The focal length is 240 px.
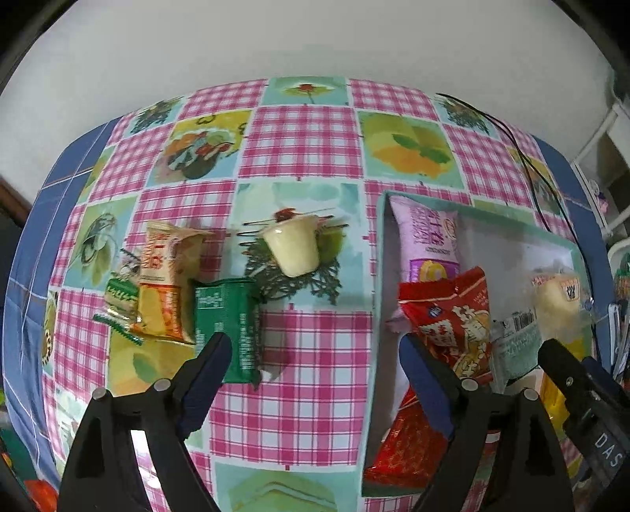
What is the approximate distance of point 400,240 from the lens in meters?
0.166

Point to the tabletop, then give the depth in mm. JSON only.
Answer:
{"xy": [307, 346], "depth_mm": 167}

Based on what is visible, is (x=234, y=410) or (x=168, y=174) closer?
(x=234, y=410)

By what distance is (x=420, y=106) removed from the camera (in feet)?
0.838

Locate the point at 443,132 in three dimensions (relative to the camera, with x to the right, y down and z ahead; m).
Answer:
(0.166, -0.177, 0.240)

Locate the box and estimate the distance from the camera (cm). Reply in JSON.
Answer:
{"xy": [380, 252], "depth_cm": 16.0}

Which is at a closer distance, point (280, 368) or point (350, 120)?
point (280, 368)

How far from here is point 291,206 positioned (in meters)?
0.206

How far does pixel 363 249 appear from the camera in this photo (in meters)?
0.193

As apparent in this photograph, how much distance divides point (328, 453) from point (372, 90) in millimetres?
411

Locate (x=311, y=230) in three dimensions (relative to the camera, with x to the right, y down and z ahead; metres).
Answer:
(-0.002, -0.027, 0.163)

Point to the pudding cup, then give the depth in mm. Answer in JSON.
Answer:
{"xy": [293, 248], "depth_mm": 161}

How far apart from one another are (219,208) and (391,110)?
0.795 feet

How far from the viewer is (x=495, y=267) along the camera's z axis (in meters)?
0.184

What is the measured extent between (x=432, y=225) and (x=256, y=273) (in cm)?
13.8

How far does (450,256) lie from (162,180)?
28.6 centimetres

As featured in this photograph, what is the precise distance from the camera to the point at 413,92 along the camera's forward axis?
0.268m

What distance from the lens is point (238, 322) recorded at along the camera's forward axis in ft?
0.488

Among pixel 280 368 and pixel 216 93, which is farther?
pixel 216 93

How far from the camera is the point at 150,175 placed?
0.722ft

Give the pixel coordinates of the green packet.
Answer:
[226, 327]

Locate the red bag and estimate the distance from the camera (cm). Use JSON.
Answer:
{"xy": [453, 319], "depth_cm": 10.9}
